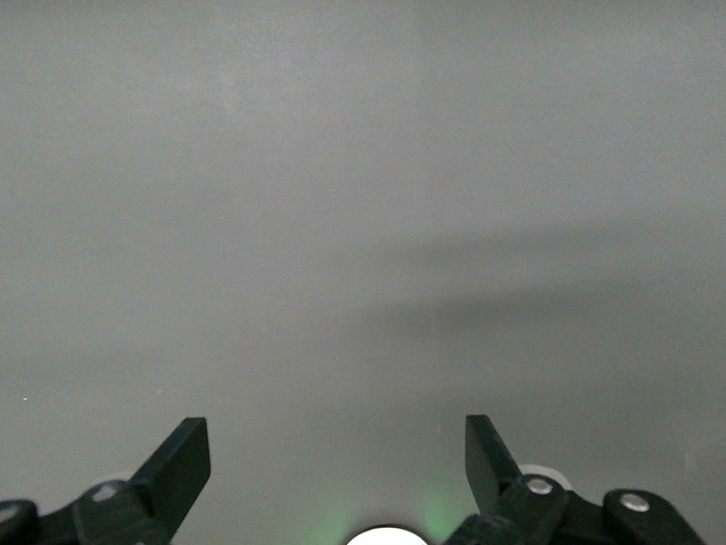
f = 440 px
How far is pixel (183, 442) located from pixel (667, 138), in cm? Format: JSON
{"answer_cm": 59.3}
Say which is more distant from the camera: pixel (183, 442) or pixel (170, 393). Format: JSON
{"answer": "pixel (170, 393)"}
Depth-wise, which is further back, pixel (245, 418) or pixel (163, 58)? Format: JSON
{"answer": "pixel (245, 418)"}
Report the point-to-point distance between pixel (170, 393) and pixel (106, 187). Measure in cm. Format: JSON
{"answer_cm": 28.1}
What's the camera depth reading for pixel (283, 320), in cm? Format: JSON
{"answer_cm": 57.2}
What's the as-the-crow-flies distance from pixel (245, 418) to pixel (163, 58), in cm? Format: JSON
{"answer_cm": 46.1}
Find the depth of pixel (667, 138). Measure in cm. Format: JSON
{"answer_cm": 50.8}
